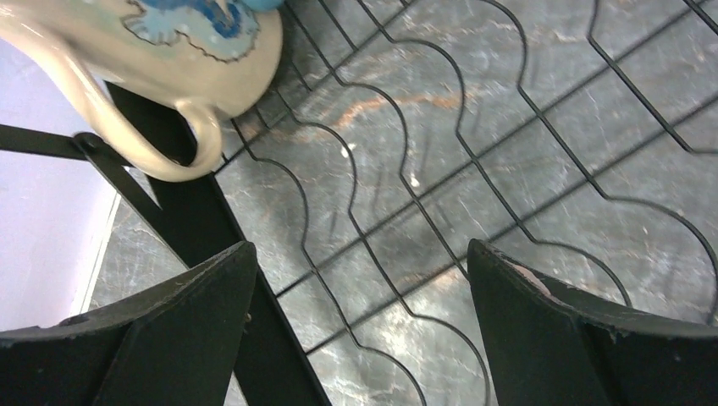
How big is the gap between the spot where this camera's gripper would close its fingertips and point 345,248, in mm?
80

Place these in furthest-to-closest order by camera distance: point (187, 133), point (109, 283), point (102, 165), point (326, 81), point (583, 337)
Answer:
point (109, 283)
point (326, 81)
point (187, 133)
point (102, 165)
point (583, 337)

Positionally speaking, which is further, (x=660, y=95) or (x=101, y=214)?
(x=101, y=214)

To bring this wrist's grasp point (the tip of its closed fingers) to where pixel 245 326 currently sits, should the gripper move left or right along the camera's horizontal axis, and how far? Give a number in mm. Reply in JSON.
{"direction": "left", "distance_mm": 59}

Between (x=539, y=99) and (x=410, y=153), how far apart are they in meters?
0.074

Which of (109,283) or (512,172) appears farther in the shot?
(109,283)

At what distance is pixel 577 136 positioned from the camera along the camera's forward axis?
185 mm

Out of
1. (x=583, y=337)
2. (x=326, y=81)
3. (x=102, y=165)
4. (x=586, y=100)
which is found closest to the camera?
(x=583, y=337)

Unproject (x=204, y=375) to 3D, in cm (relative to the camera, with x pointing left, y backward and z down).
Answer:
(4.5, -10.1, 4.8)

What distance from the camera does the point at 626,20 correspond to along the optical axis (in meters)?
0.179

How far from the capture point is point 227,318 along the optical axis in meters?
0.117

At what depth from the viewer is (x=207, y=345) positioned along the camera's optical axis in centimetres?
10.3

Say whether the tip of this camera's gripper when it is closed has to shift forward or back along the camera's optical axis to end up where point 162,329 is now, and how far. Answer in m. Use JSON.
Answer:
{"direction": "back", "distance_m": 0.069}

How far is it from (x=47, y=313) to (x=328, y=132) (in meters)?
0.329

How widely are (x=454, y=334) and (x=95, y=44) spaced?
21.7 centimetres

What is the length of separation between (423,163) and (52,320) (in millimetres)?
371

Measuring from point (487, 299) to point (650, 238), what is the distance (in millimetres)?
106

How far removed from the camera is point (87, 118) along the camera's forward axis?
0.153m

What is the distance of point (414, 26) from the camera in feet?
0.716

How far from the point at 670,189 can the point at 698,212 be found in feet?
0.048

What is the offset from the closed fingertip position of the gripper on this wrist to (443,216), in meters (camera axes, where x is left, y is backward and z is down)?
(-0.046, -0.059, -0.011)

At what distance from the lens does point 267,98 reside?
25.4cm

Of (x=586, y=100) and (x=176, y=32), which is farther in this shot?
(x=586, y=100)

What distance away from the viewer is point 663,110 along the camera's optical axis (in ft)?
0.566

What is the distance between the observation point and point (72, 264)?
32.8cm

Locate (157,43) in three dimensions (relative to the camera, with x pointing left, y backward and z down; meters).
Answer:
(0.092, -0.160, -0.071)

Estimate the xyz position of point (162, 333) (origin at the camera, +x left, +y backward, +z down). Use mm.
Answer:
(45, -80, 29)
